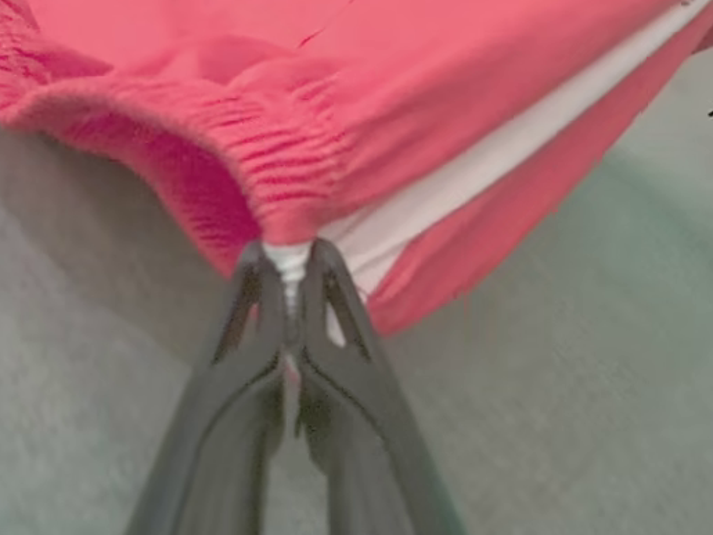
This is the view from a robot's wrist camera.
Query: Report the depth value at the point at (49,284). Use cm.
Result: 15.6
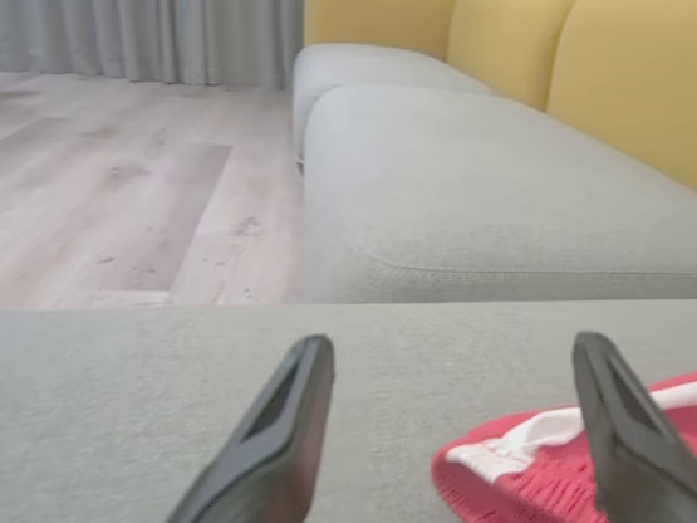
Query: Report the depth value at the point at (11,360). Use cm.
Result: 33.3
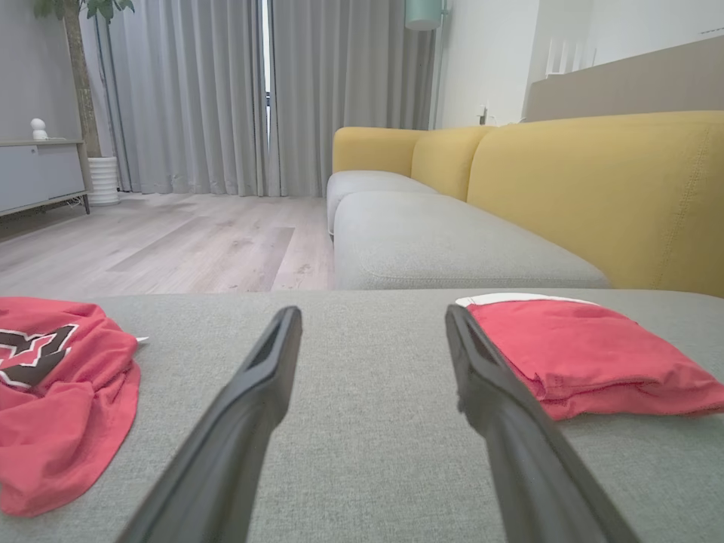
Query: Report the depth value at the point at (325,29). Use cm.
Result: 336.4
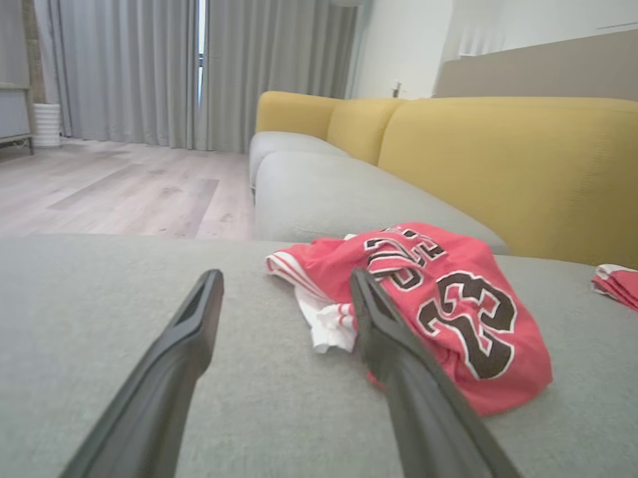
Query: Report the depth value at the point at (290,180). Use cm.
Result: 100.2
